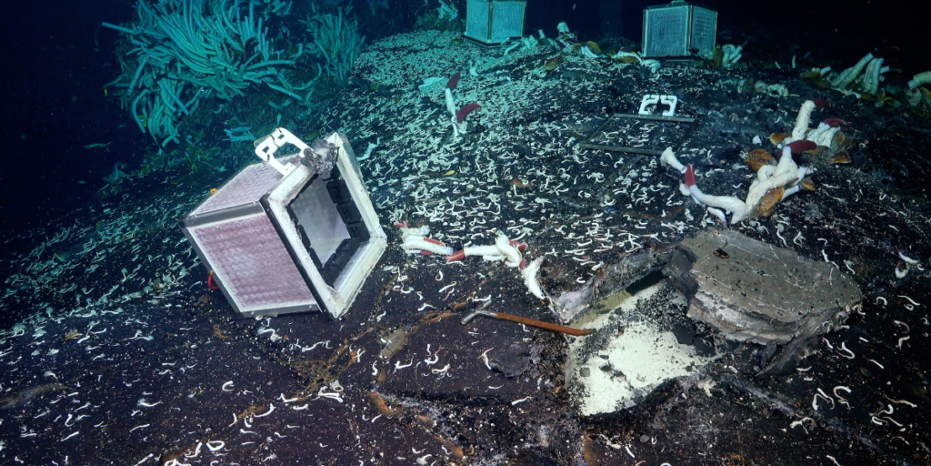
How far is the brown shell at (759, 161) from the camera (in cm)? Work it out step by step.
Endpoints: (746, 164), (770, 153)
Actual size ≈ 23.4 cm
Apparent size = √((770 - 746)² + (164 - 153)²) = 26 px
Focal length ≈ 370 px
Depth = focal length × actual size / apparent size = 370 × 23.4 / 26 = 333.0 cm
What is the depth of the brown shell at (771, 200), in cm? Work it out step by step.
Endpoints: (780, 187), (758, 217)
Actual size ≈ 29.1 cm
Apparent size = √((780 - 758)² + (217 - 187)²) = 37 px
Depth = focal length × actual size / apparent size = 370 × 29.1 / 37 = 291.0 cm
